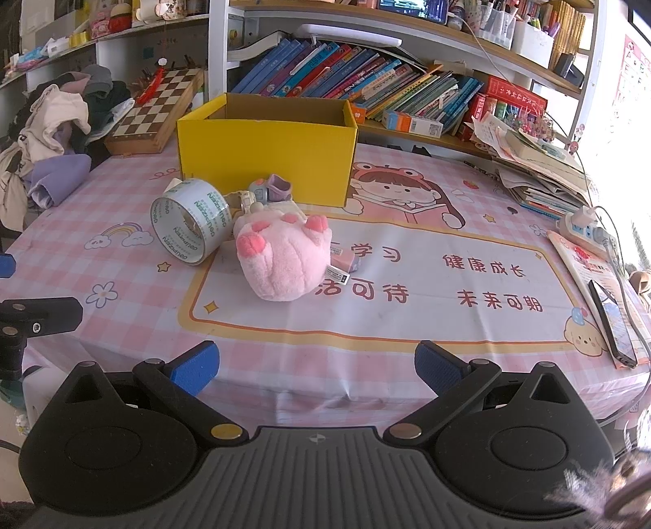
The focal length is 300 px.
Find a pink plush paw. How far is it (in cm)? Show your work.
Position in the image: (285, 254)
Edge pixels: (237, 256), (330, 249)
Size in the image = √((330 - 237)² + (256 - 249)²) = 93 px
Actual size ≈ 8.1 cm
Depth = focal length · actual size / size in the image = 300 · 8.1 / 93 = 26.1 cm
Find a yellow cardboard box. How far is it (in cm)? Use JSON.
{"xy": [267, 153], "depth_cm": 37.2}
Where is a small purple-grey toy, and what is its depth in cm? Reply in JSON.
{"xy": [271, 189], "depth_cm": 37.2}
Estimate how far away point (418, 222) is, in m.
0.424
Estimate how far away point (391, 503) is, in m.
0.037
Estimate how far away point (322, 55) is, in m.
0.603
